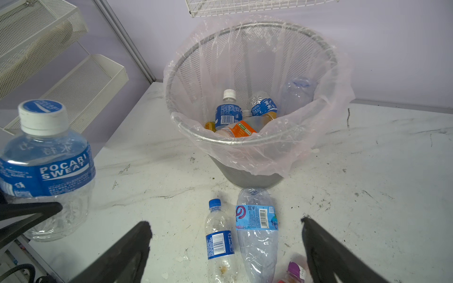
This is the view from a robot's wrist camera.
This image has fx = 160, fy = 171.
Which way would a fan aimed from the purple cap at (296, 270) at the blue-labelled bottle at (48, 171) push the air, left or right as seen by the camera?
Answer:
Left.
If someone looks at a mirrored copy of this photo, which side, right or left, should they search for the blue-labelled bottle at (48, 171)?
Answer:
Right.
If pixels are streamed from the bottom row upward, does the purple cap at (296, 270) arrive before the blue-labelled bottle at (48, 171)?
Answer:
Yes.
